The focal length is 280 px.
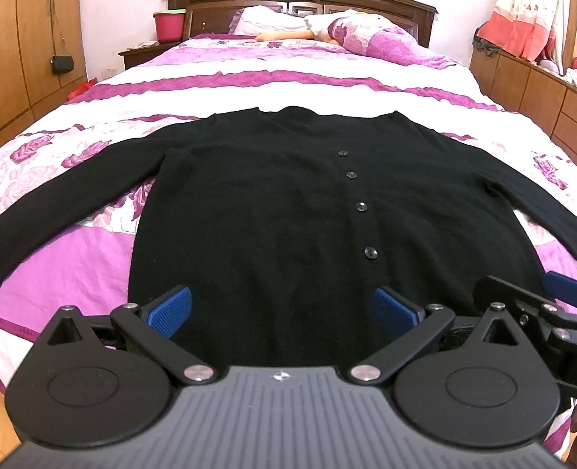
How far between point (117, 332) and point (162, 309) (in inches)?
0.95

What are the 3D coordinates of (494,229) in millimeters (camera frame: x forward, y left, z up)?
(274, -247, 4)

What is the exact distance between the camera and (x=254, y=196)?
11.29 inches

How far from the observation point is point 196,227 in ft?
0.823

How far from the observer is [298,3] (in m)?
1.583

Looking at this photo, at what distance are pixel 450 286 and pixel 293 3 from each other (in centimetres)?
222.5

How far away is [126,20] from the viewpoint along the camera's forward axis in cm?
156.1

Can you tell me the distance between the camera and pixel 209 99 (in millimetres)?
503

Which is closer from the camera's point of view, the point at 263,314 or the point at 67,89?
the point at 263,314

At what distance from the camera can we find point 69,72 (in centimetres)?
154.8

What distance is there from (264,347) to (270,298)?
4.0 centimetres

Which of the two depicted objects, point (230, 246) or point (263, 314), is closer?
point (263, 314)

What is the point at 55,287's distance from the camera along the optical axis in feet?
0.641

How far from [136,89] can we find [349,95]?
0.570 meters

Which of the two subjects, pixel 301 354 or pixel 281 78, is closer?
pixel 301 354

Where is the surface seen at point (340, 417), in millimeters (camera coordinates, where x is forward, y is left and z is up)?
(47, -10, -36)

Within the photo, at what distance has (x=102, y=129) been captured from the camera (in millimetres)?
420

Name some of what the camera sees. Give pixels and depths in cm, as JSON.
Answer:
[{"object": "wooden headboard", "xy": [298, 0], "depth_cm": 158.2}, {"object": "red bucket", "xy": [168, 25], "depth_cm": 149.2}, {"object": "black buttoned cardigan", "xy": [268, 212], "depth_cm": 27.2}]
